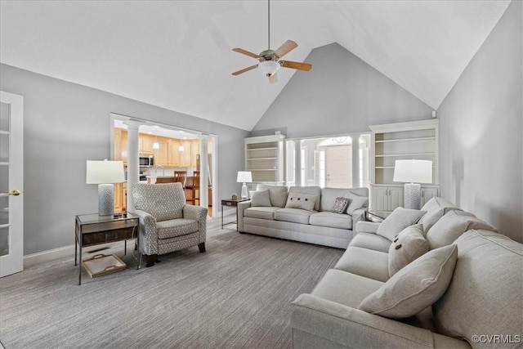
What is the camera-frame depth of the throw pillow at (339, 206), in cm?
391.0
